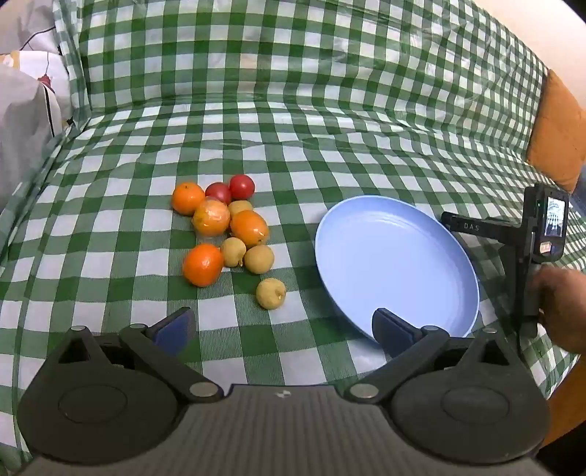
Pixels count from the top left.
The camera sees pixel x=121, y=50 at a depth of 359 millimeters.
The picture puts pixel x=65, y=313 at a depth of 197 millimeters.
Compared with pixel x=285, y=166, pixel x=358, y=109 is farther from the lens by 183 millimeters.
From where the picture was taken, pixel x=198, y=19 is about 363 millimeters away.
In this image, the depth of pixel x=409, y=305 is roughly 244 millimeters.
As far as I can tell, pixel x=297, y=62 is 466 millimeters from the camera.
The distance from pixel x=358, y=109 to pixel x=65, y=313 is 649 millimeters.
